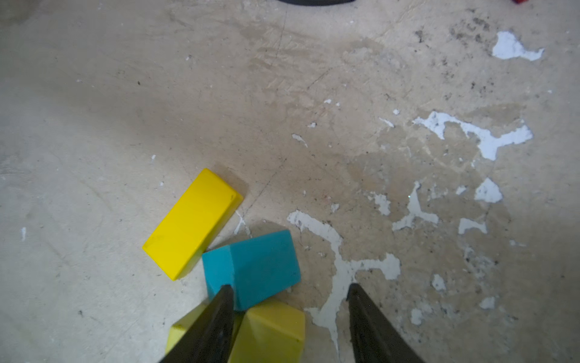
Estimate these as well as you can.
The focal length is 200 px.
<question>Toward which side of the frame must the yellow block at (182, 237) be moved to get to the lime-yellow block at (270, 334)? Say left or right.</question>
<answer>right</answer>
<question>Is a finger opening of 5.5cm wide enough for the yellow block at (182, 237)?</question>
<answer>yes</answer>
<question>To get to the lime-yellow block at (270, 334), what vertical direction in the photo does the yellow block at (182, 237) need to move in?</question>
<answer>down</answer>
